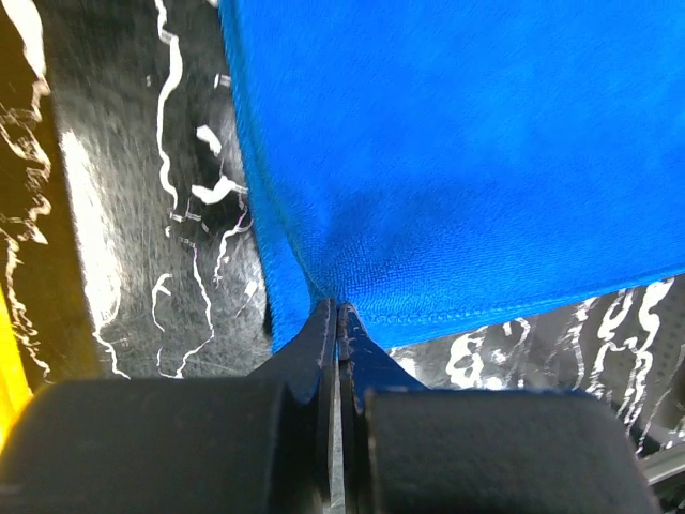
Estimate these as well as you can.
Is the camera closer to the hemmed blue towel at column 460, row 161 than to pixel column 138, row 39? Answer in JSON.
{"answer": false}
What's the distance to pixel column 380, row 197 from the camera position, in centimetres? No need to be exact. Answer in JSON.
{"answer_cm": 17}
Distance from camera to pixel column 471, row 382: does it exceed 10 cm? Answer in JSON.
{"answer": true}
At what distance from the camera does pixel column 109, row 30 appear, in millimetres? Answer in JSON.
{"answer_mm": 139}
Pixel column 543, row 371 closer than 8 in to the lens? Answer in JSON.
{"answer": false}
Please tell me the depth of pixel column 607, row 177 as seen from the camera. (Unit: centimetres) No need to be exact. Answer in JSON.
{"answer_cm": 21}
